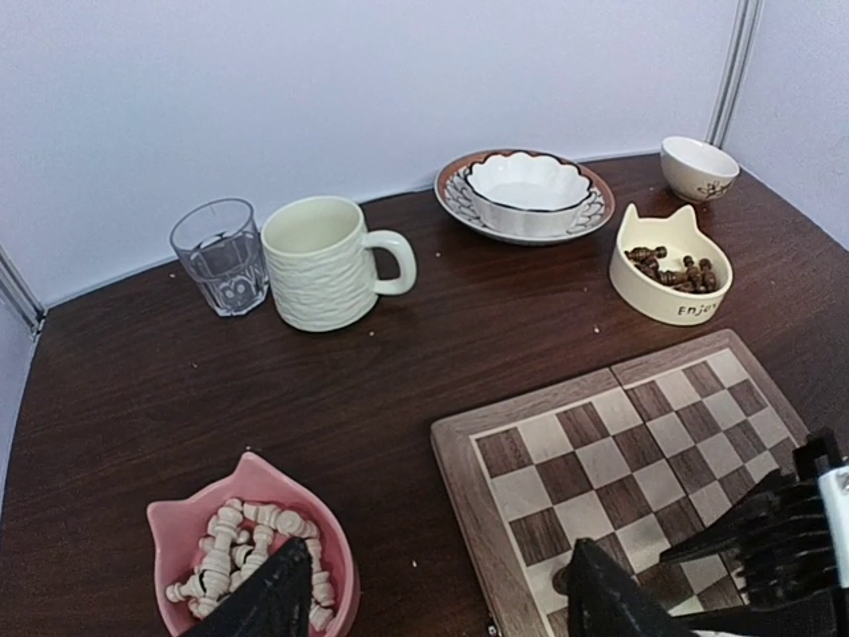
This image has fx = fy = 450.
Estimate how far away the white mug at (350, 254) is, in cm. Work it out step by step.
Actual span: about 11.9 cm
Opposite edges: (269, 277), (406, 240)
Apparent span = sqrt((406 - 269)^2 + (277 - 240)^2) = 142 px
Depth = focal length * actual span / apparent span = 450 * 11.9 / 142 = 37.7 cm
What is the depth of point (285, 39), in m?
0.389
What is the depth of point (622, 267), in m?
0.400
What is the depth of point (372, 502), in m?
0.285
